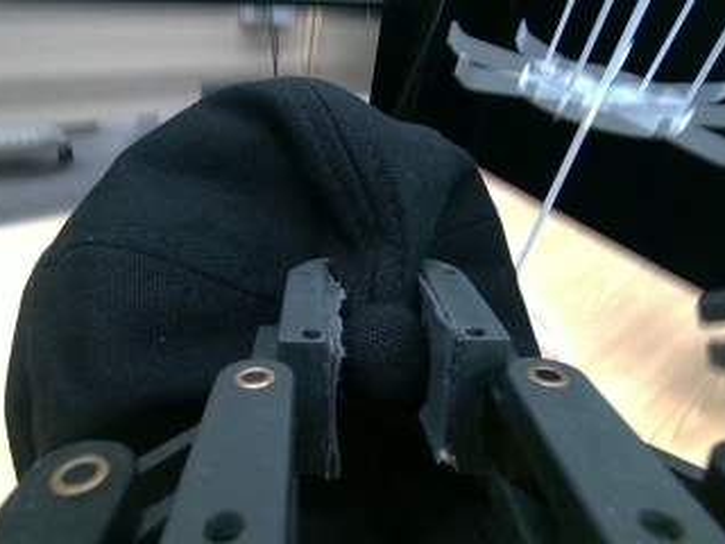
depth diff the point at <676, 361> - the point at <352, 218>: 31 centimeters
distance from camera to the point at <723, 384>: 43 centimeters
depth to the point at <107, 109>: 132 centimeters
